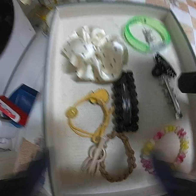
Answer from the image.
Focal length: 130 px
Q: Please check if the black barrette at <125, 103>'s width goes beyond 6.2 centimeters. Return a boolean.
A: False
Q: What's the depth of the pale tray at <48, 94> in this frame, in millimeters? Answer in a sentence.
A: Relative to the camera, the pale tray at <48, 94> sits at a depth of 145 millimeters.
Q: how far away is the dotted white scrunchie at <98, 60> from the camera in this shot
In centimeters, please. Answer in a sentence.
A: From the lens, the dotted white scrunchie at <98, 60> is about 14.2 centimeters away.
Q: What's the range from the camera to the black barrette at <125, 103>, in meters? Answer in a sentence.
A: The camera is separated from the black barrette at <125, 103> by 0.156 meters.
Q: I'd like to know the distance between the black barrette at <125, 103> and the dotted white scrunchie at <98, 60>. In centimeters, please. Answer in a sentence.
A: Going straight from the black barrette at <125, 103> to the dotted white scrunchie at <98, 60> covers 6.0 centimeters.
